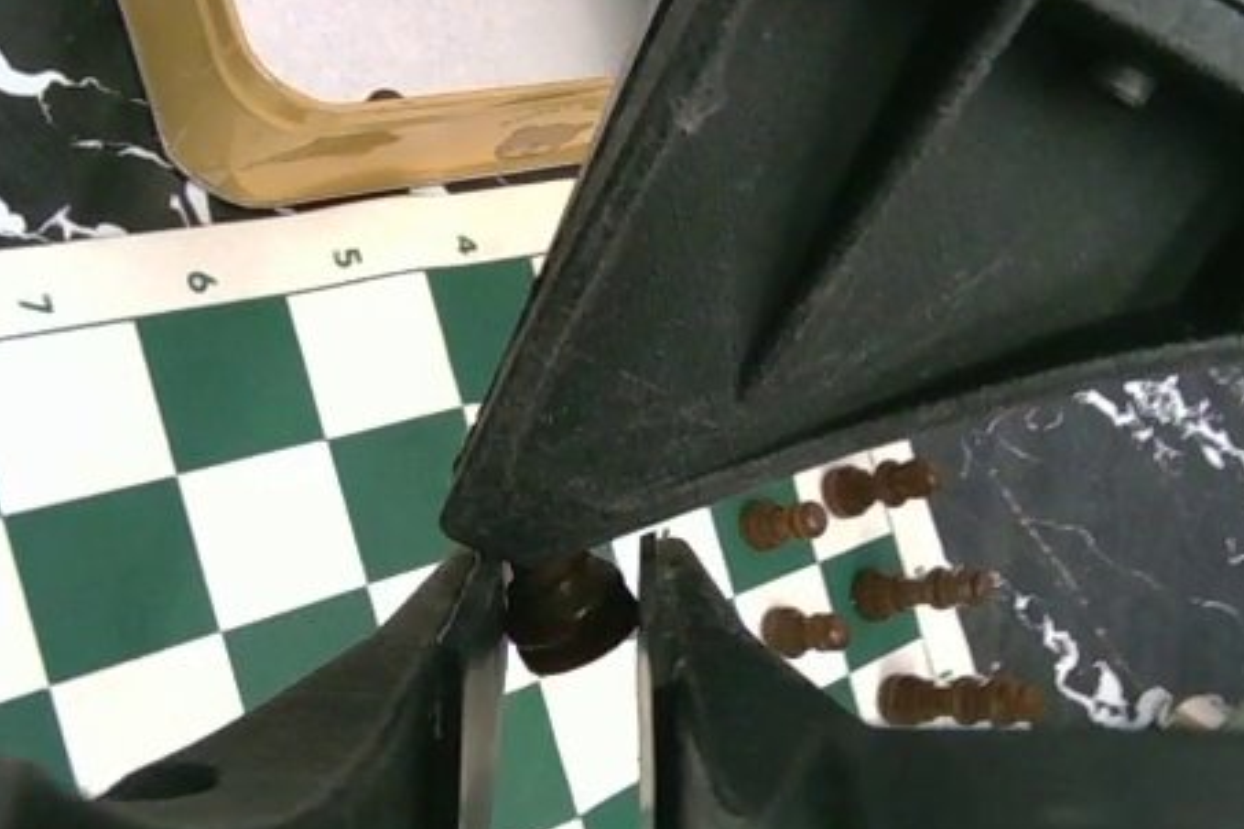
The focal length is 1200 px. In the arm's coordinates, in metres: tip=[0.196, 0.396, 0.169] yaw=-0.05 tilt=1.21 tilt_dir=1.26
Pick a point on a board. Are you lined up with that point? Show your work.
Board: pixel (39, 481)
Going straight down, the gripper lands at: (205, 638)
Error right in the image ≈ -0.038 m
Error up in the image ≈ 0.031 m
Image right, in the arm's axes = (cos(yaw), sin(yaw)) = (cos(-0.05), sin(-0.05)) = (0.999, -0.050)
Image up, in the arm's axes = (-sin(yaw), cos(yaw)) = (0.050, 0.999)
Move = error right × image right + error up × image up = -0.038 × (0.999, -0.050) + 0.031 × (0.050, 0.999) = (-0.036, 0.033) m
Goal = tip + move = (0.196, 0.396) + (-0.036, 0.033) = (0.160, 0.429) m
Length of the move = √((-0.036)² + 0.033²) = 0.049 m
Lined up (within 0.02 m)? 0.049 ≥ 0.02, so no
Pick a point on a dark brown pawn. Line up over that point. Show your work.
Dark brown pawn: pixel (904, 481)
Going straight down, the gripper lands at: (205, 638)
Error right in the image ≈ 0.195 m
Error up in the image ≈ 0.052 m
Image right, in the arm's axes = (cos(yaw), sin(yaw)) = (cos(-0.05), sin(-0.05)) = (0.999, -0.050)
Image up, in the arm's axes = (-sin(yaw), cos(yaw)) = (0.050, 0.999)
Move = error right × image right + error up × image up = 0.195 × (0.999, -0.050) + 0.052 × (0.050, 0.999) = (0.197, 0.042) m
Goal = tip + move = (0.196, 0.396) + (0.197, 0.042) = (0.393, 0.438) m
Length of the move = √(0.197² + 0.042²) = 0.201 m
Lined up before the move (within 0.02 m)? 0.201 ≥ 0.02, so no
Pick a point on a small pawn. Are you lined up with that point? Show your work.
Small pawn: pixel (954, 586)
Going straight down, the gripper lands at: (205, 638)
Error right in the image ≈ 0.207 m
Error up in the image ≈ 0.020 m
Image right, in the arm's axes = (cos(yaw), sin(yaw)) = (cos(-0.05), sin(-0.05)) = (0.999, -0.050)
Image up, in the arm's axes = (-sin(yaw), cos(yaw)) = (0.050, 0.999)
Move = error right × image right + error up × image up = 0.207 × (0.999, -0.050) + 0.020 × (0.050, 0.999) = (0.208, 0.010) m
Goal = tip + move = (0.196, 0.396) + (0.208, 0.010) = (0.404, 0.406) m
Length of the move = √(0.208² + 0.010²) = 0.208 m
Lined up (within 0.02 m)? 0.208 ≥ 0.02, so no
